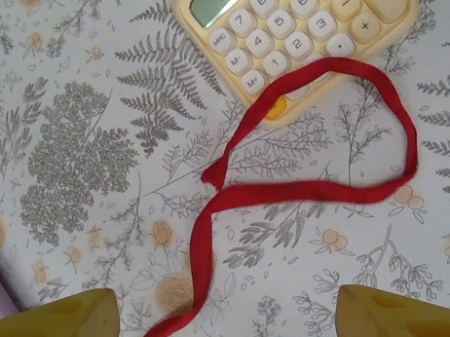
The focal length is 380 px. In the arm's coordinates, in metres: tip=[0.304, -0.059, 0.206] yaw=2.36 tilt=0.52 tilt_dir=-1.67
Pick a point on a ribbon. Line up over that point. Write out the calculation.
Ribbon: pixel (298, 191)
Going straight down, the gripper lands at: (315, 198)
Error right in the picture ~ -0.012 m
Error up in the picture ~ 0.005 m
Picture right, in the arm's axes = (cos(yaw), sin(yaw)) = (cos(2.36), sin(2.36)) = (-0.710, 0.704)
Picture up, in the arm's axes = (-sin(yaw), cos(yaw)) = (-0.704, -0.710)
Move = error right * picture right + error up * picture up = -0.012 * (-0.710, 0.704) + 0.005 * (-0.704, -0.710) = (0.005, -0.012) m
Goal = tip + move = (0.304, -0.059) + (0.005, -0.012) = (0.309, -0.071) m
Distance to move = sqrt(0.005**2 + (-0.012)**2) = 0.013 m
Lined up before moving (within 0.02 m)? 0.013 < 0.02, so yes
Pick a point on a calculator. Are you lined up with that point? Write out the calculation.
Calculator: pixel (298, 0)
Going straight down, the gripper lands at: (315, 198)
Error right in the picture ~ -0.005 m
Error up in the picture ~ 0.132 m
Picture right, in the arm's axes = (cos(yaw), sin(yaw)) = (cos(2.36), sin(2.36)) = (-0.710, 0.704)
Picture up, in the arm's axes = (-sin(yaw), cos(yaw)) = (-0.704, -0.710)
Move = error right * picture right + error up * picture up = -0.005 * (-0.710, 0.704) + 0.132 * (-0.704, -0.710) = (-0.089, -0.097) m
Goal = tip + move = (0.304, -0.059) + (-0.089, -0.097) = (0.215, -0.156) m
Distance to move = sqrt((-0.089)**2 + (-0.097)**2) = 0.132 m
Lined up (within 0.02 m)? 0.132 >= 0.02, so no
